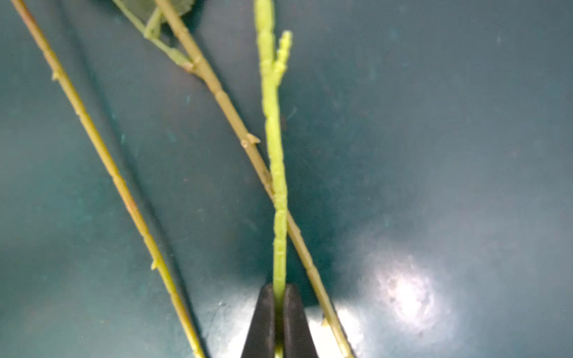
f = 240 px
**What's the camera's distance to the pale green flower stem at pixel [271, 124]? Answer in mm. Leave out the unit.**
87

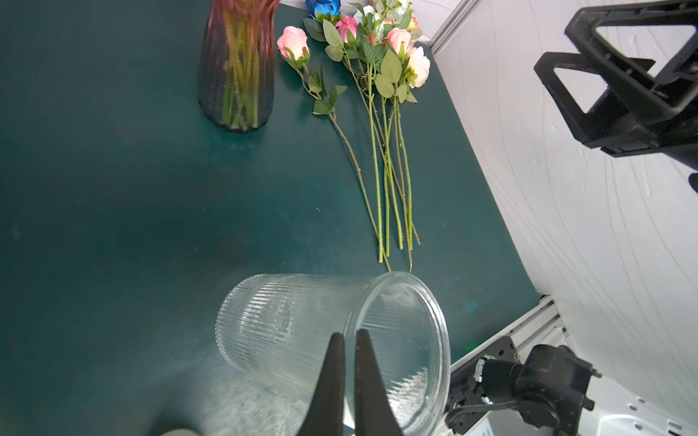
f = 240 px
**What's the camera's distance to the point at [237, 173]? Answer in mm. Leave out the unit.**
357

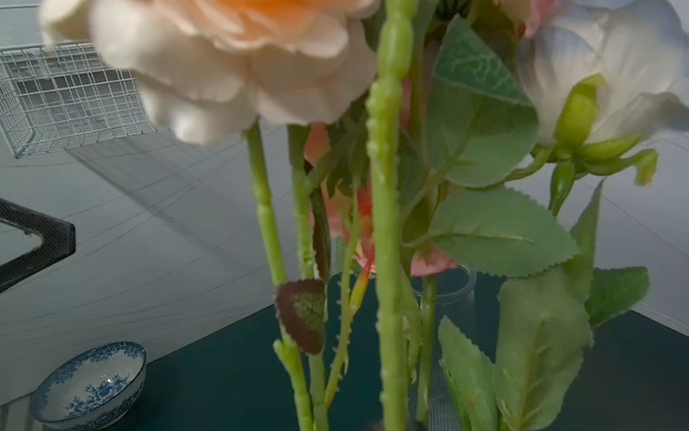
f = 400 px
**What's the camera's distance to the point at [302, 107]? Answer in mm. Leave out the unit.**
73

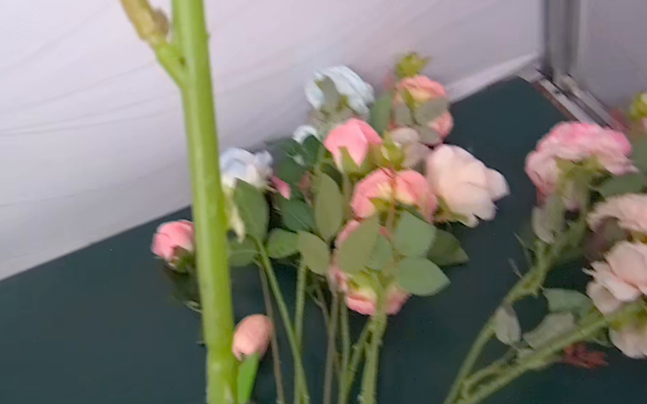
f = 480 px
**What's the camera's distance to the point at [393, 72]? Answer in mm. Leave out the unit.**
632

